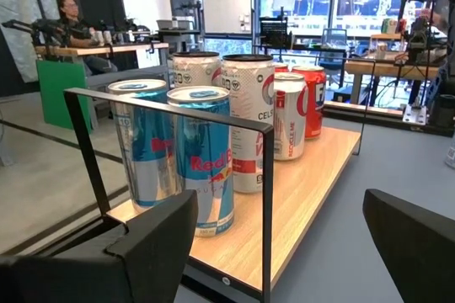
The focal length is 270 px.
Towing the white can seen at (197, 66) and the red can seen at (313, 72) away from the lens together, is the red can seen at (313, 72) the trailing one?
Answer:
no
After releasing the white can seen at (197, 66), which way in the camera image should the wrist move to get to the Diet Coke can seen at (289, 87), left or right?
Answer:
right
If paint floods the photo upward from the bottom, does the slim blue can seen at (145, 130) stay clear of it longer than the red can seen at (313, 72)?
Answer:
no
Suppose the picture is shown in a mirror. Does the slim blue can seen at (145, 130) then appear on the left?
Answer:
no
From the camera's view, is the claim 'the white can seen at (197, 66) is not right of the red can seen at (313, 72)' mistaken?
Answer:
no
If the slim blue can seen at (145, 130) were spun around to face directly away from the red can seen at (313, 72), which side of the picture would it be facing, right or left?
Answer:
left
